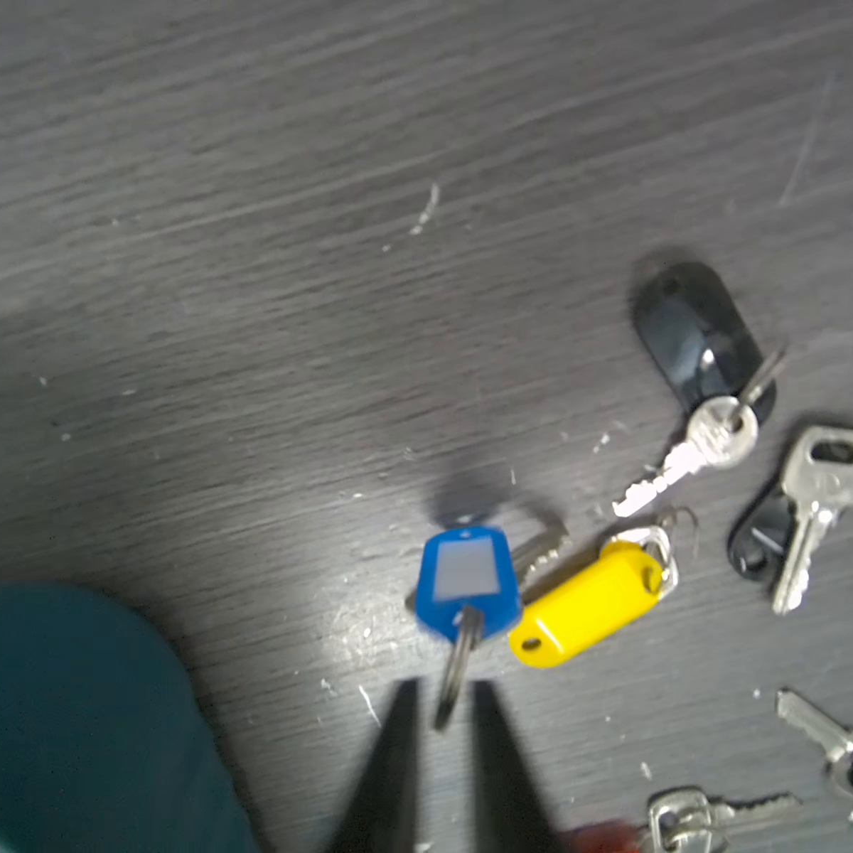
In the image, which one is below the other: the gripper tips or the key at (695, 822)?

The key at (695, 822)

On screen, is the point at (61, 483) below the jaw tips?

No

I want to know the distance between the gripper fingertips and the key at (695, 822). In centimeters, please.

Approx. 12.5cm

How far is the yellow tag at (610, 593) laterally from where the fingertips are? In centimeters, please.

Right 4.0cm

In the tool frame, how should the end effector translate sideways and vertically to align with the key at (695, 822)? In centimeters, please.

Right 7.8cm, then down 9.4cm

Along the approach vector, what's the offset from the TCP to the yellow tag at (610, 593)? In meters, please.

Approx. 0.036m

